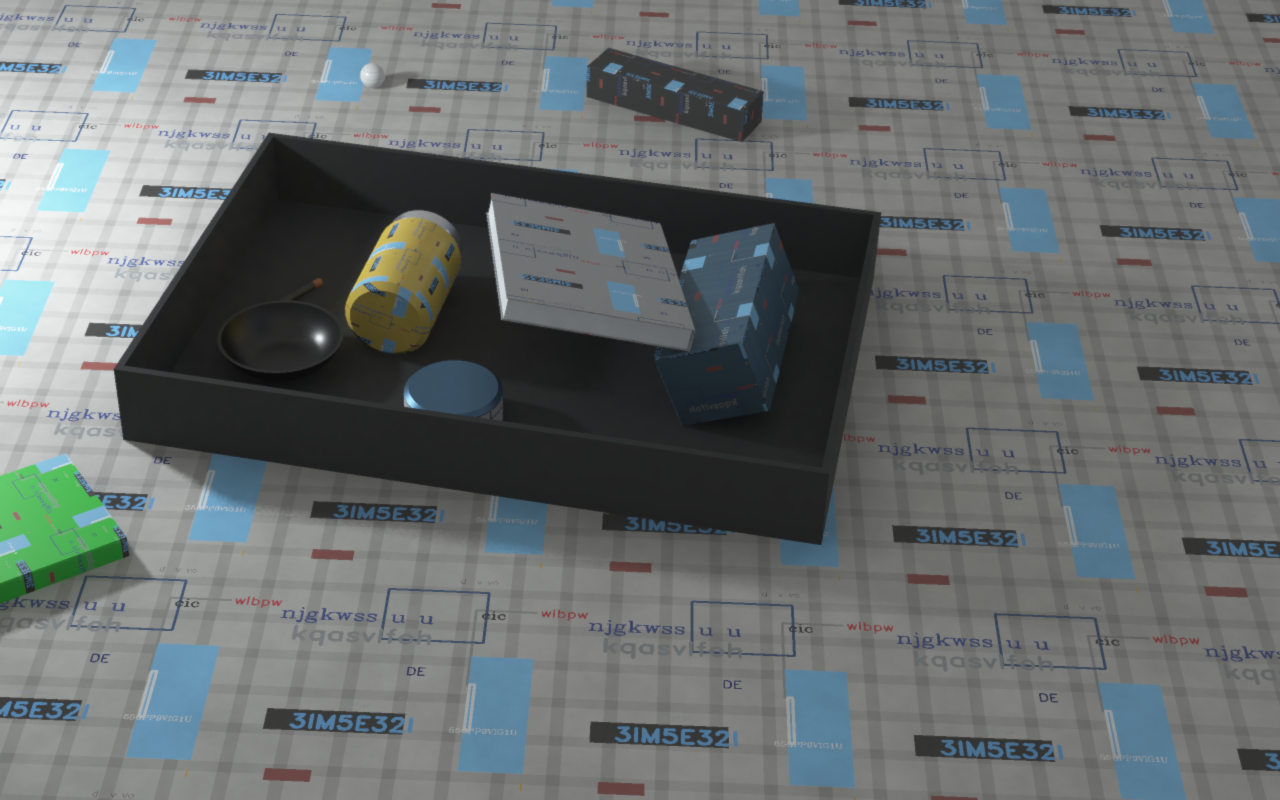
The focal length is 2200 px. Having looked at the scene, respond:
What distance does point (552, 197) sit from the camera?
2118 mm

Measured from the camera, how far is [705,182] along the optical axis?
2.241 metres

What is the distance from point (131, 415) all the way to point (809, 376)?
23.41 inches

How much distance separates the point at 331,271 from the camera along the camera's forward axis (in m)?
2.084

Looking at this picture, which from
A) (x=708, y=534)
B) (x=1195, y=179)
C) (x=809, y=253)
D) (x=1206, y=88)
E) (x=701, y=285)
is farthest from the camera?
(x=1206, y=88)

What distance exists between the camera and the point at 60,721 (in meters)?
1.611

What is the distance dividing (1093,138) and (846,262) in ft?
1.314

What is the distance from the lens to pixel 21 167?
7.283 ft

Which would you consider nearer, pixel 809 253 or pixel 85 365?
pixel 85 365

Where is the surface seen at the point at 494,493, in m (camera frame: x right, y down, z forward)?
(-0.121, 0.078, 1.831)

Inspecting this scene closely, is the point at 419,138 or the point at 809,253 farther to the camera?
the point at 419,138

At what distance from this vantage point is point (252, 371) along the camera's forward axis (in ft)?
6.262

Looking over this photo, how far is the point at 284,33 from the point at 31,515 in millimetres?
868

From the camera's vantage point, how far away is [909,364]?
2.001 metres

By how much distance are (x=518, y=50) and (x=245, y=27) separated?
0.310 metres

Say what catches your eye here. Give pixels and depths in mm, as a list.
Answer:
- ball (372, 75): 2355 mm
- jar (405, 282): 1941 mm

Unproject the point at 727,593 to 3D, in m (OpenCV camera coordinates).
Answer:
(0.069, 0.154, 1.746)

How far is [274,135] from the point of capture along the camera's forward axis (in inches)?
84.27
